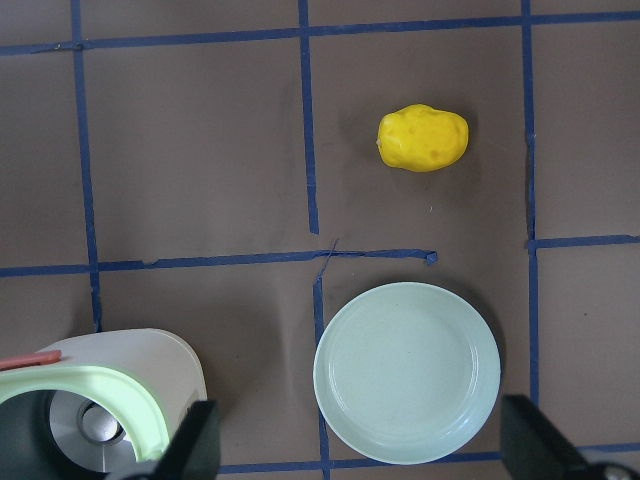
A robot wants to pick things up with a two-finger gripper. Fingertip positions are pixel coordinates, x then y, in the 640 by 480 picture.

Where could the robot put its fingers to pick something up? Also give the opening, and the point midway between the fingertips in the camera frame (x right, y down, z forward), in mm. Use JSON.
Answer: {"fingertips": [[409, 181], [430, 99]], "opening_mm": 86, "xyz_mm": [97, -99, 476]}

